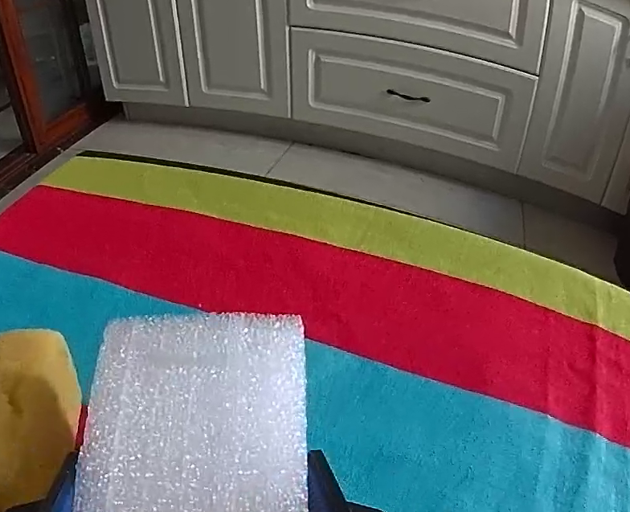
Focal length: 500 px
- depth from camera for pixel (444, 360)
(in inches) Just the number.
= 8.1
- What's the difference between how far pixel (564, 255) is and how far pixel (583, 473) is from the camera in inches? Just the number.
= 46.9
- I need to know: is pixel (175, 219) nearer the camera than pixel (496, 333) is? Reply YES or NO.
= NO
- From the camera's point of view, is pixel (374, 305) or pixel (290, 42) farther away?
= pixel (290, 42)
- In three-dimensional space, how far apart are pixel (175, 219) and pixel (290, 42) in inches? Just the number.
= 53.0
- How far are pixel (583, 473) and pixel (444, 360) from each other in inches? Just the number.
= 3.1
